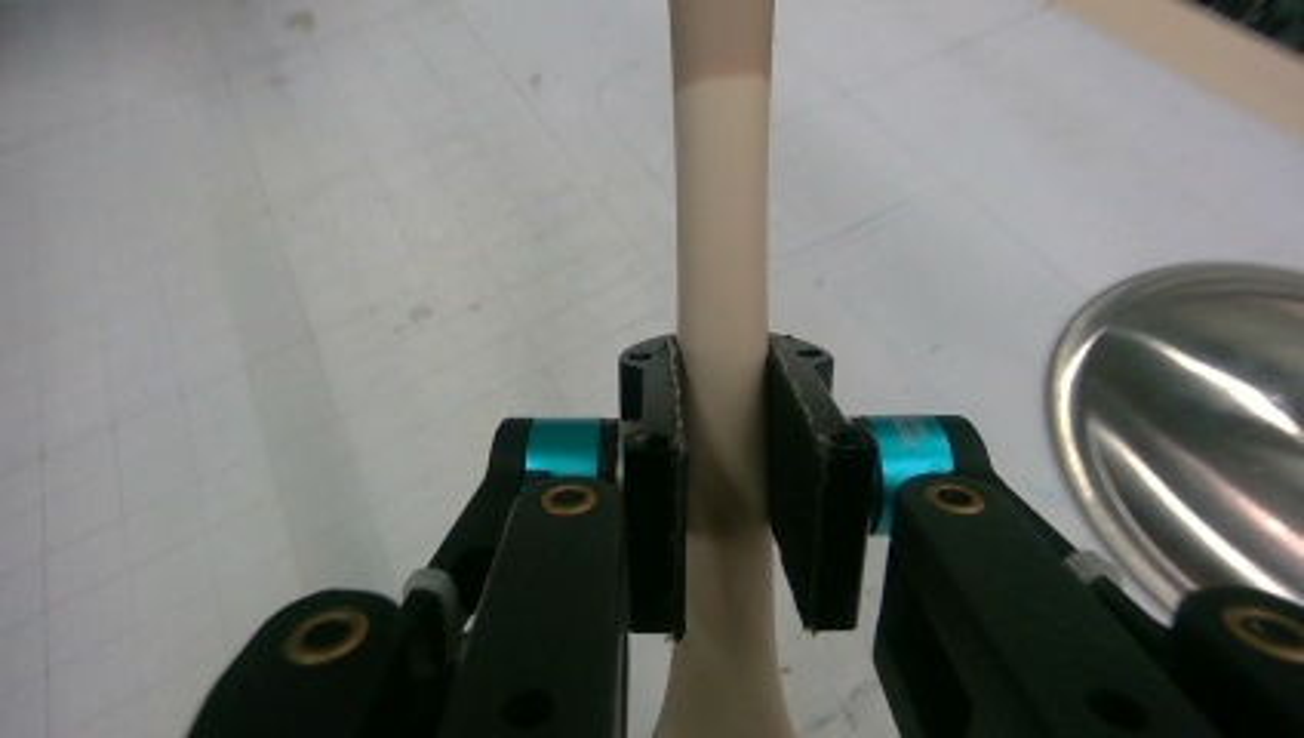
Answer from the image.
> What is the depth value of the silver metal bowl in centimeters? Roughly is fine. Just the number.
20
